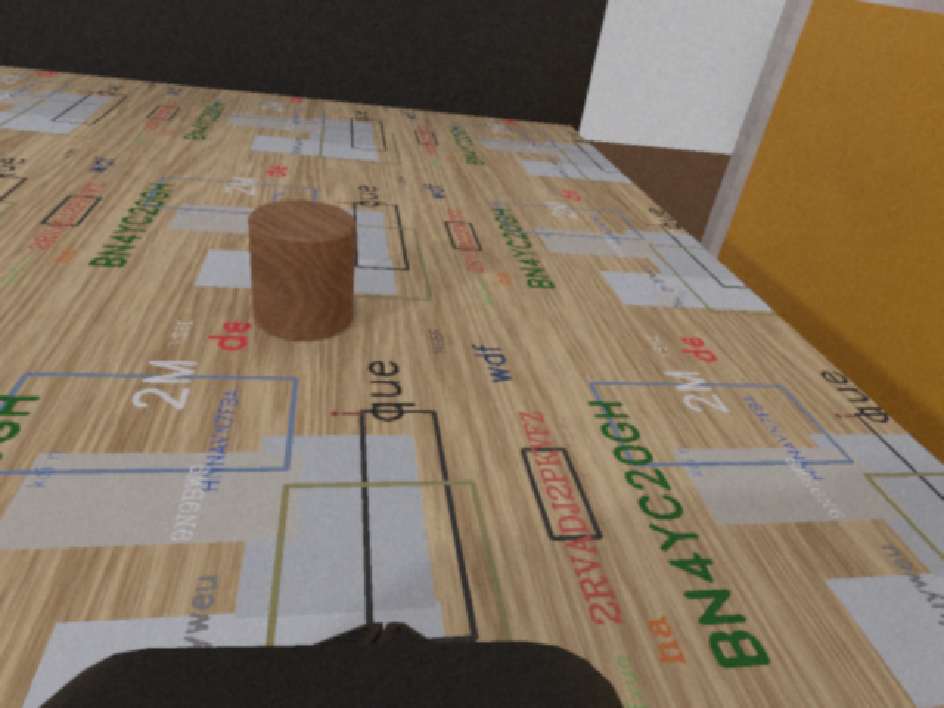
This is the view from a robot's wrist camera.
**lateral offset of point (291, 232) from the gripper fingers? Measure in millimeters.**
Estimate: 54 mm to the left.

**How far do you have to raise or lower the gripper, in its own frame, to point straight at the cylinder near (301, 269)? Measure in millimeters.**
102 mm up.

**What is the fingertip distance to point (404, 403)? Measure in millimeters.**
I estimate 131 mm.

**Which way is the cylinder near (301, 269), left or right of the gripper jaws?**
Easy: left.

